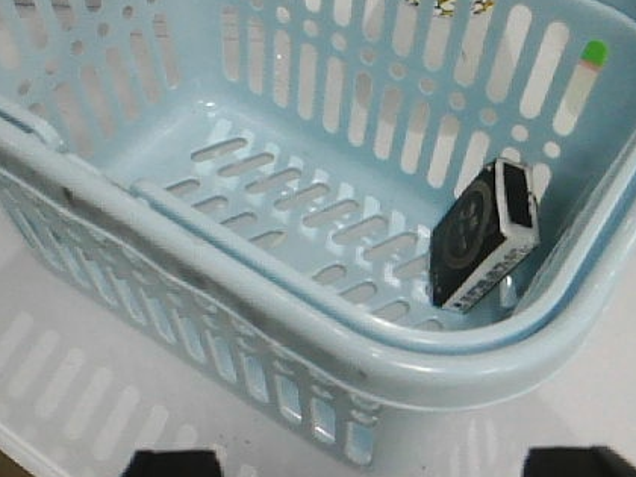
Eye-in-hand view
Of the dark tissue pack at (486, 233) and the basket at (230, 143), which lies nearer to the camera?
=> The dark tissue pack
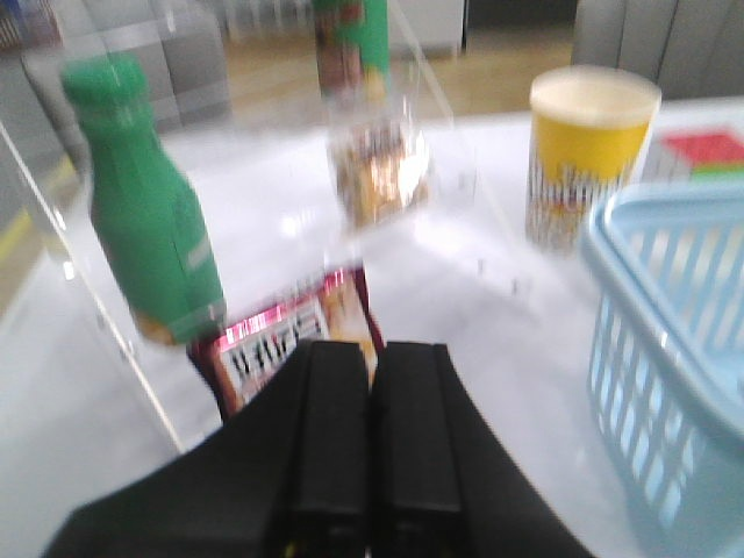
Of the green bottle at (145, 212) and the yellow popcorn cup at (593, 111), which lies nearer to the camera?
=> The green bottle
